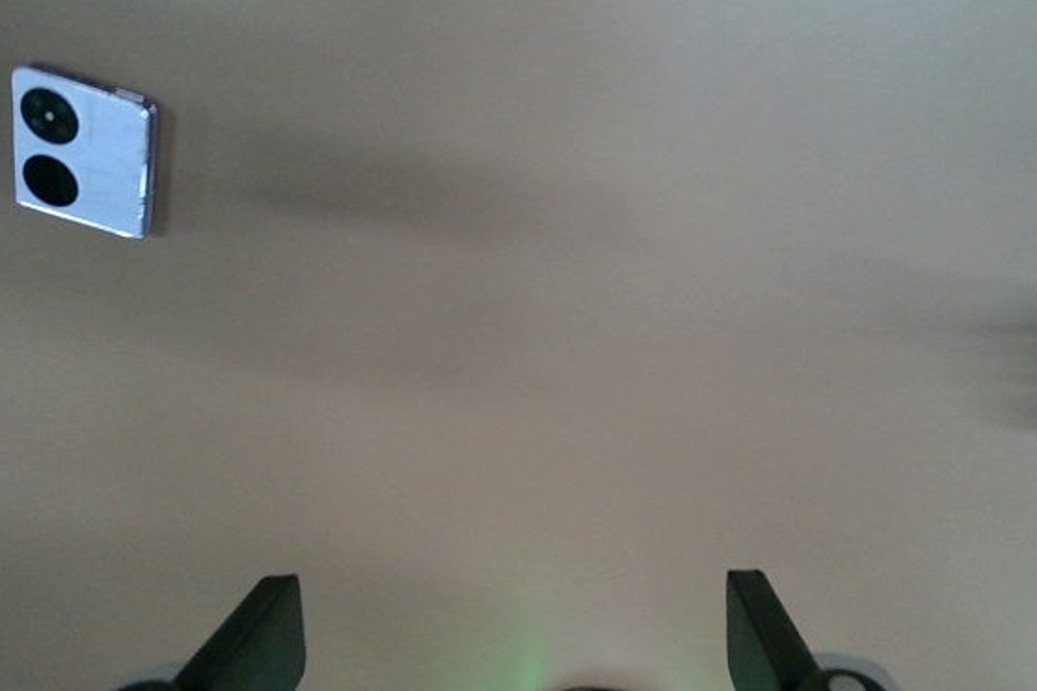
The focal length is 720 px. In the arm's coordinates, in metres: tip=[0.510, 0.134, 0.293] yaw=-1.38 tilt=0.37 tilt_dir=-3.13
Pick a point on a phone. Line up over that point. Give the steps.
Phone: at (84, 133)
Spot straight below the gripper: (573, 191)
Gap right in the picture ~ -0.280 m
Gap up in the picture ~ 0.038 m
Picture right, in the arm's axes = (cos(yaw), sin(yaw)) = (cos(-1.38), sin(-1.38)) = (0.190, -0.982)
Picture up, in the arm's axes = (-sin(yaw), cos(yaw)) = (0.982, 0.190)
Move = gap right * picture right + gap up * picture up = -0.280 * (0.190, -0.982) + 0.038 * (0.982, 0.190) = (-0.016, 0.282) m
New position = tip + move = (0.510, 0.134) + (-0.016, 0.282) = (0.494, 0.416) m
Distance to move = sqrt((-0.016)**2 + 0.282**2) = 0.282 m
Already lined up (within 0.02 m)? 0.282 >= 0.02, so no
